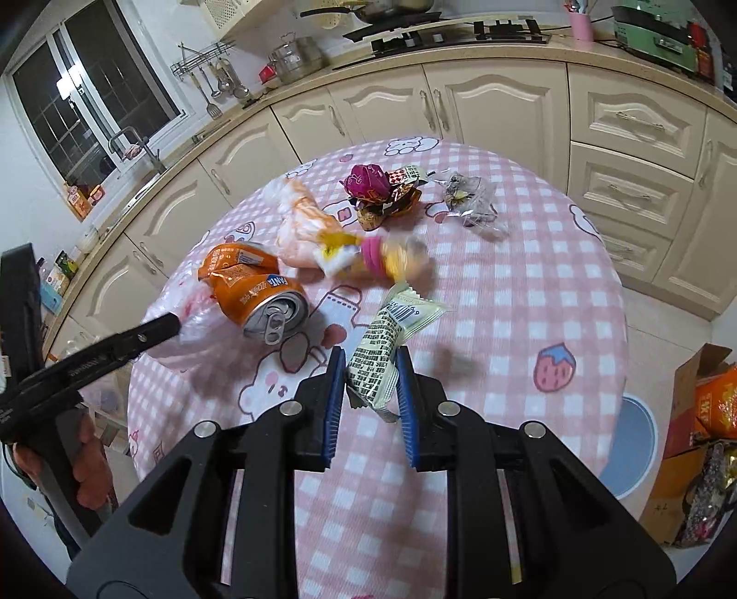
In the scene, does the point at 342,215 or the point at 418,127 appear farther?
the point at 418,127

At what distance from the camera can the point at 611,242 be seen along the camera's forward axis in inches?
26.13

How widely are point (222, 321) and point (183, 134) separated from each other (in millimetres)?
1707

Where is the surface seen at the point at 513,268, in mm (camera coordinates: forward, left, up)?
(188, -104, 11)

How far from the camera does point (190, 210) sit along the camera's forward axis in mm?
976

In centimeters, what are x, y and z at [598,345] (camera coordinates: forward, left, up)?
(13.0, -14.0, -3.8)

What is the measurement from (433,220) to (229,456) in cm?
23.6

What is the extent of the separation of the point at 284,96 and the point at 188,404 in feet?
4.020

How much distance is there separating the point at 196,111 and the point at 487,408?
1.917m

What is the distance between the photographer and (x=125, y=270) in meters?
0.812

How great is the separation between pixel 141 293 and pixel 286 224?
1.082 meters

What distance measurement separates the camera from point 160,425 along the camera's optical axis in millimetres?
205

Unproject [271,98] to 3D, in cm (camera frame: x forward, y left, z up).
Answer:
(103.6, 44.5, 83.6)

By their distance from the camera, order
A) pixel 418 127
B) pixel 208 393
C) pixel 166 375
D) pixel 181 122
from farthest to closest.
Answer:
pixel 181 122 > pixel 418 127 > pixel 166 375 > pixel 208 393

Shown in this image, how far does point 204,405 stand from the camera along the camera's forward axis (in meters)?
0.206

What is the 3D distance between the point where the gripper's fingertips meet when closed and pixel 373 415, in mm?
54

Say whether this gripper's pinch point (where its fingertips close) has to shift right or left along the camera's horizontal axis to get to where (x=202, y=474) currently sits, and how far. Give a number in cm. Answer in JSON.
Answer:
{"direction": "left", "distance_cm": 4.1}

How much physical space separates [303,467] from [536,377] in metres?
0.135

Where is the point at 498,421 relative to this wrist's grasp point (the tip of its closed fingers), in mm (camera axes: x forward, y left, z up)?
(3, -69, -39)

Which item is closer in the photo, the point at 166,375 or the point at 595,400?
the point at 595,400

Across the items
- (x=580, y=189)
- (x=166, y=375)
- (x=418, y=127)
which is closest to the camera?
(x=166, y=375)

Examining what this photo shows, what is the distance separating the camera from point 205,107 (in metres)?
1.270

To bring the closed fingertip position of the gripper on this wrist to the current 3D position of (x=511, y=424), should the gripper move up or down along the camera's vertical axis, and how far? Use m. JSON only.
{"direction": "down", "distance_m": 0.040}

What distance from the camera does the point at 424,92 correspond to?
69.6cm

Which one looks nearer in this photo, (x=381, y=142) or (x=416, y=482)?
(x=416, y=482)

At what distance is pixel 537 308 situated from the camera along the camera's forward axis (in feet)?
0.536

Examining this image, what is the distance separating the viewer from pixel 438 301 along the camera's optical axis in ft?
0.642
